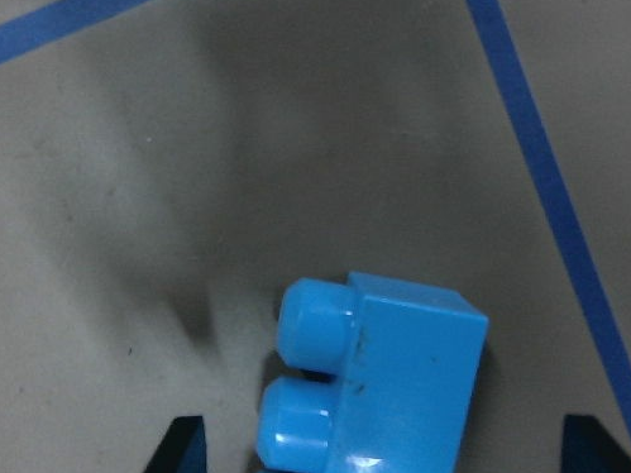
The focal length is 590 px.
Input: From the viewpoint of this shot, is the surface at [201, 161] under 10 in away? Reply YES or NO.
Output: YES
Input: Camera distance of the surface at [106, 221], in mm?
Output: 184 mm
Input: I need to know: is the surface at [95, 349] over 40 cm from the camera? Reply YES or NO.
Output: NO
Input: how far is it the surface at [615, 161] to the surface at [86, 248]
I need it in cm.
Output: 17.5 cm
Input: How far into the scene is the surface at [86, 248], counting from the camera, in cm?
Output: 18.5 cm
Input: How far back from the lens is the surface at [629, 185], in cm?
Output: 19.6 cm
